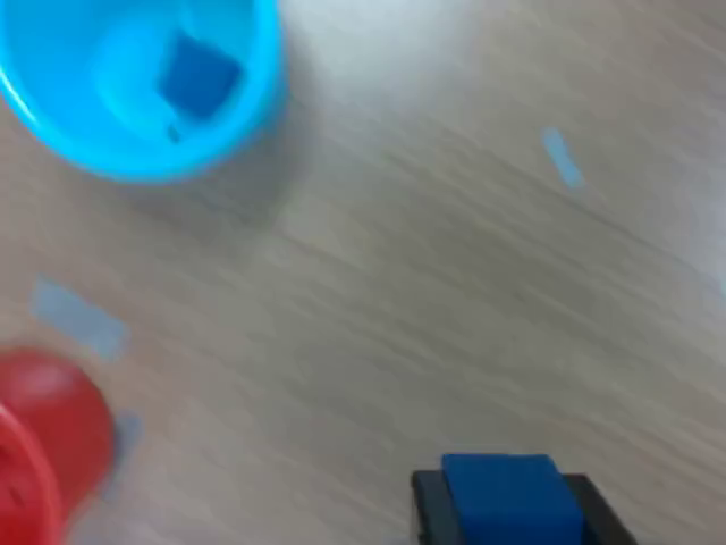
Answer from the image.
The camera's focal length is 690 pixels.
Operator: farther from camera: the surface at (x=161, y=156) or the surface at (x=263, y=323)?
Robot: The surface at (x=263, y=323).
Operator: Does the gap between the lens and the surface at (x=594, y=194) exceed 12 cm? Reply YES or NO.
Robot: YES.
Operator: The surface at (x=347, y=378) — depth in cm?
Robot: 31.9 cm.
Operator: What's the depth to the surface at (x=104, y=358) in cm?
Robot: 32.3 cm.
